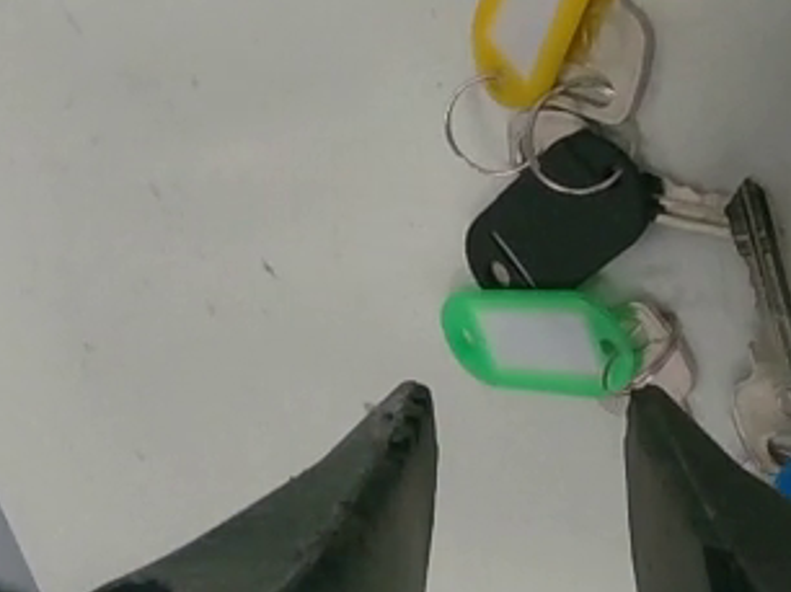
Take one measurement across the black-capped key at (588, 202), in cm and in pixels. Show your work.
Real span: about 2.3 cm
Endpoints: (567, 138), (609, 263)
Span in the image = sqrt((609 - 567)^2 + (263 - 138)^2) = 132 px
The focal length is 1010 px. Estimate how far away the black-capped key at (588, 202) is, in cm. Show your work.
Depth = focal length * real span / span in the image = 1010 * 2.3 / 132 = 17.6 cm
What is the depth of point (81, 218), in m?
0.308
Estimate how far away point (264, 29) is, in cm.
21.9
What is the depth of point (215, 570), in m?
0.082
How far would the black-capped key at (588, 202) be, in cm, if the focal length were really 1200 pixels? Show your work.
Depth = focal length * real span / span in the image = 1200 * 2.3 / 132 = 20.9 cm
